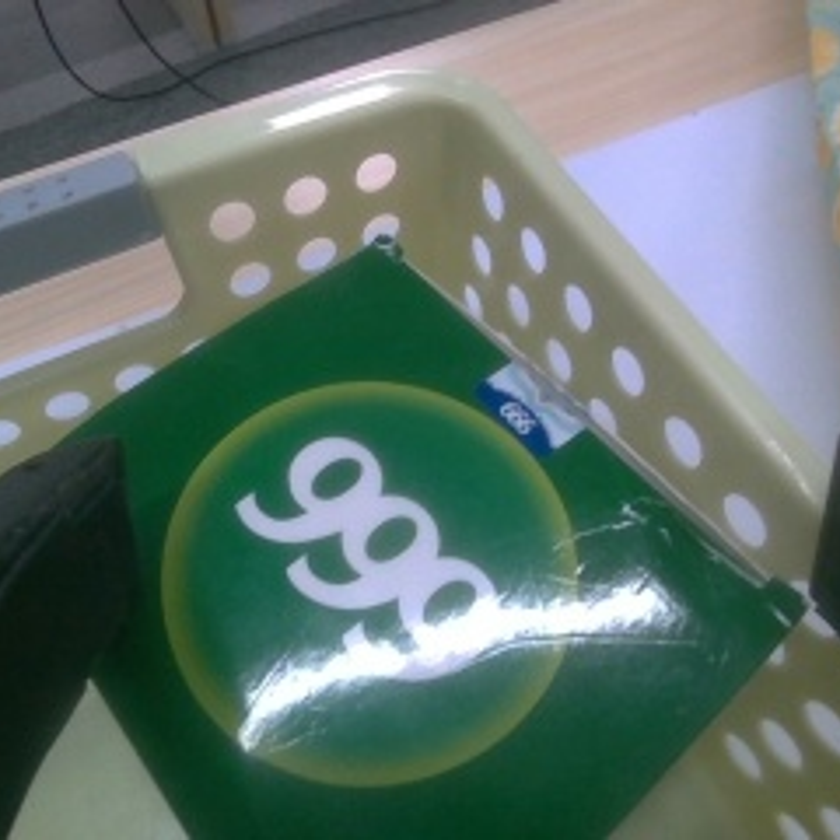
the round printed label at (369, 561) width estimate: 5.2 centimetres
